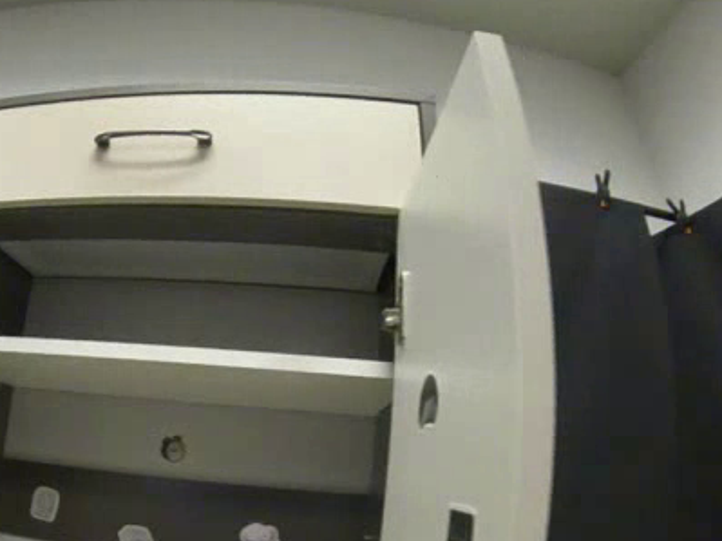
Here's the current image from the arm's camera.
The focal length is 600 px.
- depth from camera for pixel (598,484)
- 84.3cm
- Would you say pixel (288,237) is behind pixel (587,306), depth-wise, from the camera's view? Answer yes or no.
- No
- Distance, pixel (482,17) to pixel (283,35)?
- 82.6cm
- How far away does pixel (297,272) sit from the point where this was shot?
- 73.3cm
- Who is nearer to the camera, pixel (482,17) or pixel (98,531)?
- Pixel (98,531)
